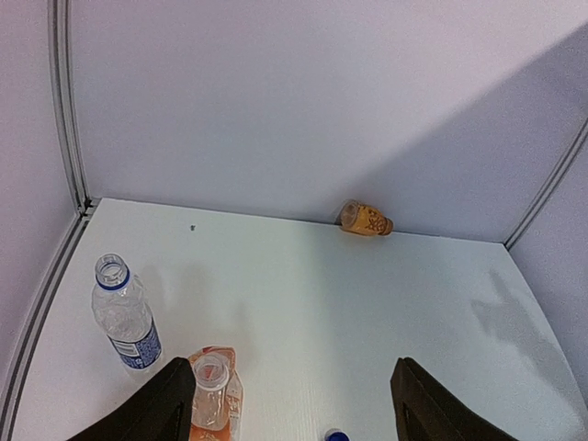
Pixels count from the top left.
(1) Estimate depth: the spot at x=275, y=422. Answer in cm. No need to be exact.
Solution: 36
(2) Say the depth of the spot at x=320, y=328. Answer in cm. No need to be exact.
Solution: 49
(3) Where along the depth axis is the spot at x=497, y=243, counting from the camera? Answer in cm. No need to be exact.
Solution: 81
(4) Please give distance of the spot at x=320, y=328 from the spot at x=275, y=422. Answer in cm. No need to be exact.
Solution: 18
